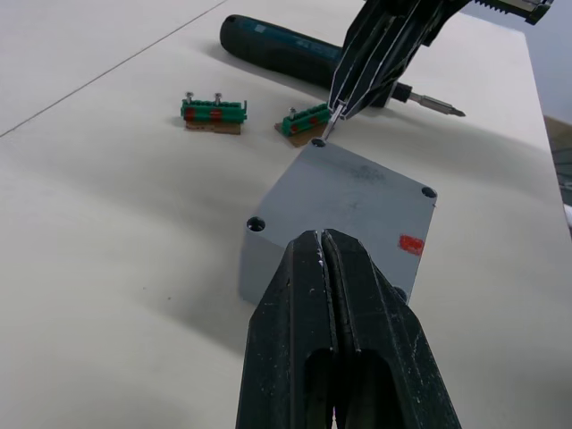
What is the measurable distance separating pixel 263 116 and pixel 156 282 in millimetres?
164

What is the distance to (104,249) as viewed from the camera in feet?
0.601

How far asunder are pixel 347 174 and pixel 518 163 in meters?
0.230

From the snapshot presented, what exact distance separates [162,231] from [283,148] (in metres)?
0.112

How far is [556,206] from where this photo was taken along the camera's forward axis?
28.6 cm

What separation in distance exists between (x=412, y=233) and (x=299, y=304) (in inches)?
4.36

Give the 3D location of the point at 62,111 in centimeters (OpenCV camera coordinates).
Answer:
(-15.9, -7.1, 24.9)

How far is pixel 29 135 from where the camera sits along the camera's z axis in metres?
0.229

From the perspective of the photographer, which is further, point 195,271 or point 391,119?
point 391,119

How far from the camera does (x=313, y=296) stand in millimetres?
65

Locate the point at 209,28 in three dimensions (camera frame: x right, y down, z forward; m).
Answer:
(-0.080, -0.194, 0.370)

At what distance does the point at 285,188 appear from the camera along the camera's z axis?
16.3 cm

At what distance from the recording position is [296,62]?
316 mm

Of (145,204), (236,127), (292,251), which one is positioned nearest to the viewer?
(292,251)

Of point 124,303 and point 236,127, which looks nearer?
point 124,303

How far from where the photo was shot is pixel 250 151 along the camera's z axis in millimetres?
256

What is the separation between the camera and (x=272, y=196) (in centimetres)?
15.8

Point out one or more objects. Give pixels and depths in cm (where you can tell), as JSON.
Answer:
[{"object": "electric screwdriver", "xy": [300, 54], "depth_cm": 31.2}, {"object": "box", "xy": [267, 264]}]
